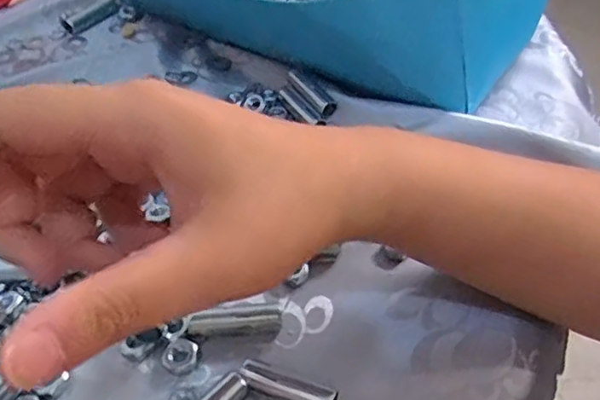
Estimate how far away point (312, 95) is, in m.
0.360
